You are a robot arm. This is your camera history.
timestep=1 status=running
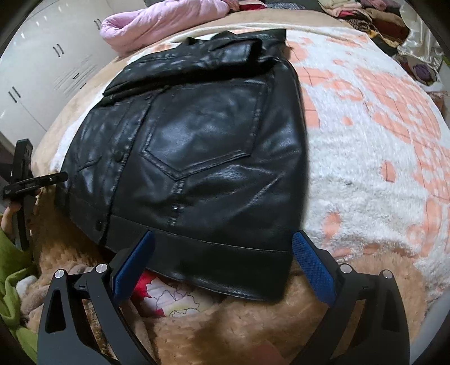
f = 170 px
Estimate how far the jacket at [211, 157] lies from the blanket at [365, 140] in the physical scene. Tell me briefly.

About 176 mm, straight-line.

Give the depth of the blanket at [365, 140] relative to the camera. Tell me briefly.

It's 141 mm away.

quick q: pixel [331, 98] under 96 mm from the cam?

No.

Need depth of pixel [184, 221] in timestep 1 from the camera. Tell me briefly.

141 mm from the camera.

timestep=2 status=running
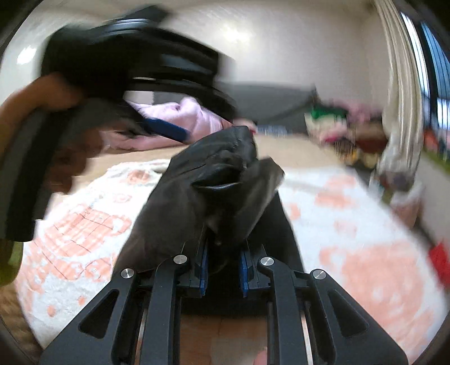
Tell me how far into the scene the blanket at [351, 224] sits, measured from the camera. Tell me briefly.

The camera is 318 mm from the blanket at [351, 224].

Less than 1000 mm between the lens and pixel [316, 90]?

No.

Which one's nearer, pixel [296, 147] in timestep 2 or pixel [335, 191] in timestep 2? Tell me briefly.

Pixel [335, 191] in timestep 2 is closest.

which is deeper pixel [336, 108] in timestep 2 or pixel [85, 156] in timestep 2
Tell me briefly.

Pixel [336, 108] in timestep 2, by depth.

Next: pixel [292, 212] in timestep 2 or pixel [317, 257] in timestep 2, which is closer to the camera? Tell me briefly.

Pixel [317, 257] in timestep 2 is closest.

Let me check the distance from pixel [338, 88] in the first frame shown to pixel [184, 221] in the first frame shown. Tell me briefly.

Around 261 mm.

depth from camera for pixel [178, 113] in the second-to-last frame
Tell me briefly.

Close to 208 mm.

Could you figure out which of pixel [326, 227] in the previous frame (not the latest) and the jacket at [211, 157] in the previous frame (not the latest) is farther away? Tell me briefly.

The jacket at [211, 157] in the previous frame (not the latest) is deeper.

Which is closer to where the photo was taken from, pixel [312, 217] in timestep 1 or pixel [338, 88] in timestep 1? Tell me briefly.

Closer: pixel [312, 217] in timestep 1

